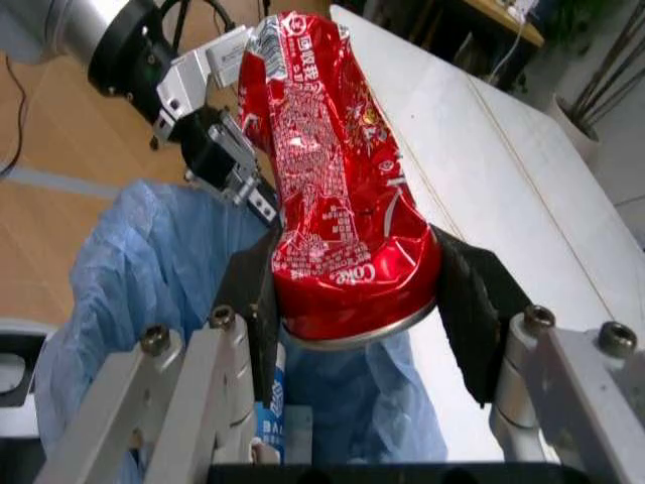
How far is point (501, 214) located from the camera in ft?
1.814

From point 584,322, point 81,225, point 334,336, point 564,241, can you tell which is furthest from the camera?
point 81,225

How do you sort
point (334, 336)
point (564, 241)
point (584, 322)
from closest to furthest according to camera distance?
point (334, 336) < point (584, 322) < point (564, 241)

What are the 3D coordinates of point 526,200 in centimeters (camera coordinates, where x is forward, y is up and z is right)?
(62.0, 6.1, 39.5)

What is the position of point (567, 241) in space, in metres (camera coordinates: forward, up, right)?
(0.611, 0.001, 0.468)

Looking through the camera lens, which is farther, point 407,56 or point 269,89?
point 407,56

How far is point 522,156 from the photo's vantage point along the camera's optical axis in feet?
2.346

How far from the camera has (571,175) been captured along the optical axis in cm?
79.8

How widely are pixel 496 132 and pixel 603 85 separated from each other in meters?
2.047

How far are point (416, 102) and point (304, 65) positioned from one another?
0.539 meters

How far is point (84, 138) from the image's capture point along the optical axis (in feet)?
3.843

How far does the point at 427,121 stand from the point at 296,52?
51.8cm

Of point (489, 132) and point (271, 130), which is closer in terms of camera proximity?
point (271, 130)

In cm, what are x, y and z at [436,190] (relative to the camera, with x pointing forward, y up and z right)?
(50.4, 6.1, 18.0)

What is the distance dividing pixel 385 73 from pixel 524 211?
324 mm

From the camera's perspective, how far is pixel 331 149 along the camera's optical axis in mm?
130

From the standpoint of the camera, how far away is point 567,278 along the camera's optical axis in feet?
1.783

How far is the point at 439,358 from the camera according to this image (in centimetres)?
34.8

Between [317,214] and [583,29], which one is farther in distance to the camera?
[583,29]

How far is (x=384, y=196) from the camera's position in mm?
120

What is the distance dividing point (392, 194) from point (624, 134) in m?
2.826

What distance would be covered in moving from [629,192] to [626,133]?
295mm

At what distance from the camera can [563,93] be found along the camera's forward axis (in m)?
2.436
